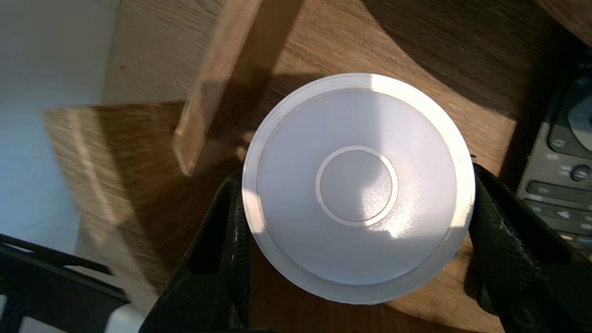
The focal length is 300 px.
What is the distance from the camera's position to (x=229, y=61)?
0.423ft

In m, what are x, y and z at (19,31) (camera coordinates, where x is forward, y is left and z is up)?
(0.490, 0.460, 0.225)

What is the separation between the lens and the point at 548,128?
153mm

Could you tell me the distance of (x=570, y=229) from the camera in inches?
6.36

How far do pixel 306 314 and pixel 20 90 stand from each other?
656mm

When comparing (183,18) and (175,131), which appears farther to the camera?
(183,18)

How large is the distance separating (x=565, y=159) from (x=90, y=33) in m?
0.77

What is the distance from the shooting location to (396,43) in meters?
0.17

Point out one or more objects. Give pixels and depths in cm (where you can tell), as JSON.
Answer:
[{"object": "white disc", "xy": [358, 188]}, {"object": "remote", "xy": [562, 152], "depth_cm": 15.2}]

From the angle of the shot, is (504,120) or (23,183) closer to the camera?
(504,120)

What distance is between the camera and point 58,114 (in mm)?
103

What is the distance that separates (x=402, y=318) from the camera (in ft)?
0.69

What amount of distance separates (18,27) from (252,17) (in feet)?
1.96

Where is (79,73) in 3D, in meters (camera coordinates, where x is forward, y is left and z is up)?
(0.622, 0.461, 0.197)

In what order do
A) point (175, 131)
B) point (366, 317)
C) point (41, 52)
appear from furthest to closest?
point (41, 52)
point (366, 317)
point (175, 131)

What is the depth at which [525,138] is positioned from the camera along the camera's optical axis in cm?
17.1

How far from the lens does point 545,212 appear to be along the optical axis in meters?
0.16
